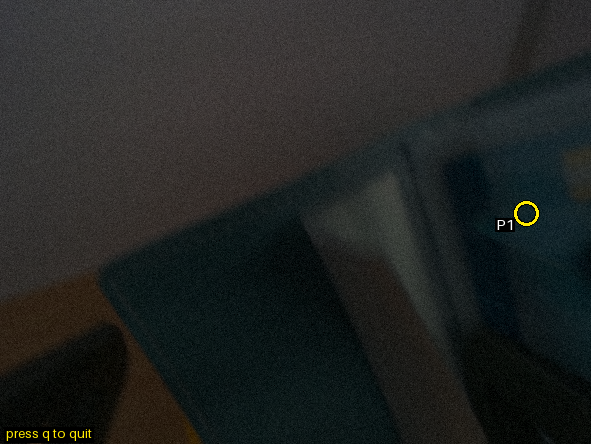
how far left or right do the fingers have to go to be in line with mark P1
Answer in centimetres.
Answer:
right by 5.1 cm
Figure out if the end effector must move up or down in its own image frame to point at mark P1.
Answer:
up
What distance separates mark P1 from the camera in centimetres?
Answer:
about 7.8 cm
